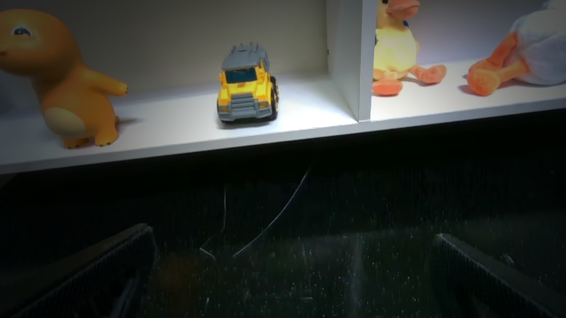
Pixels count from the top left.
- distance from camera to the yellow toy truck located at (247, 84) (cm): 29.2
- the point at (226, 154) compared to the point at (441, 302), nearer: point at (441, 302)
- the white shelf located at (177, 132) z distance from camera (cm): 32.0
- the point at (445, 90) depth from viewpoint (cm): 32.2
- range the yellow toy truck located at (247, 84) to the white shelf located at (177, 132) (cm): 9.8
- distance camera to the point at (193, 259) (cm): 29.0
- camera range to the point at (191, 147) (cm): 30.1
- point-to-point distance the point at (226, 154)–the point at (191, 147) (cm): 15.4
